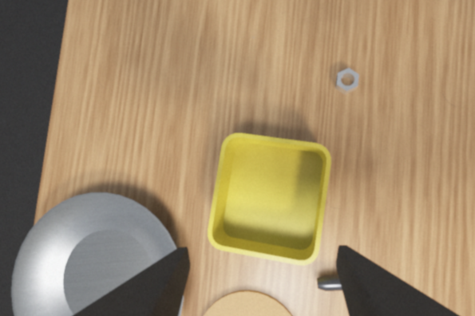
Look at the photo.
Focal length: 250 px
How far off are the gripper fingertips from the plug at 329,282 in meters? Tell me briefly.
Close to 0.115 m.
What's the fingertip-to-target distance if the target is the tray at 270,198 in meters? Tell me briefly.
0.107 m away.
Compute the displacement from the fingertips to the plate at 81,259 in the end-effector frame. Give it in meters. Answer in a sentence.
Head 0.187 m to the left, 0.095 m down and 0.096 m forward.
